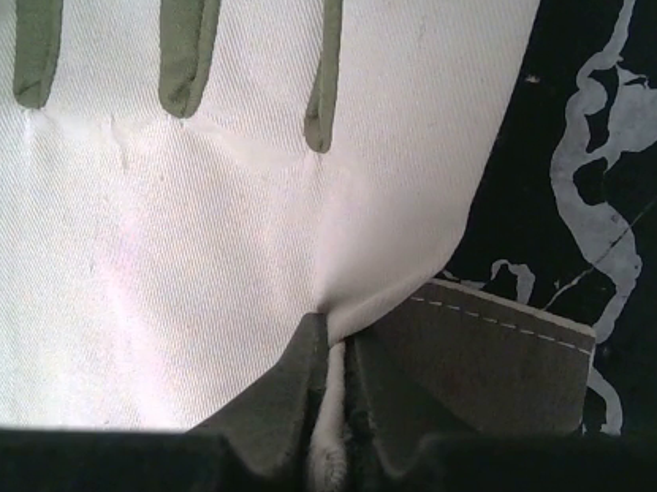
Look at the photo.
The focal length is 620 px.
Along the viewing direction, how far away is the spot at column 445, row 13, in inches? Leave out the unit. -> 4.6
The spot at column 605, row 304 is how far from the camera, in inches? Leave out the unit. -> 5.5
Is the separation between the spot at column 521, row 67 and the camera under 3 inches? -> Nope.
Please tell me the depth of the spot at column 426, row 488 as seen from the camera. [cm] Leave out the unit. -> 3.3
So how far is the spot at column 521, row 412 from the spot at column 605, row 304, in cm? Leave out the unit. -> 3.1
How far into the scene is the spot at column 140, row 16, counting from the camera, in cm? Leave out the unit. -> 13.5
